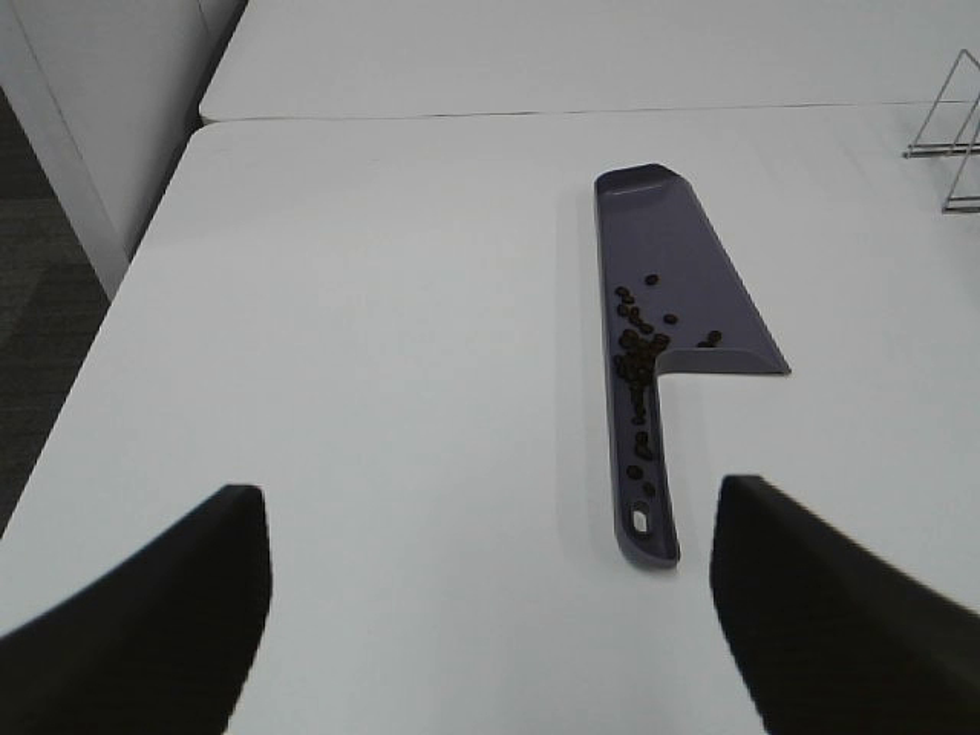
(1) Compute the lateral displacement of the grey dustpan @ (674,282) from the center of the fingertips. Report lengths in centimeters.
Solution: right by 13.5
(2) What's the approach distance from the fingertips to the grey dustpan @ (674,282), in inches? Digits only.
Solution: 15.7
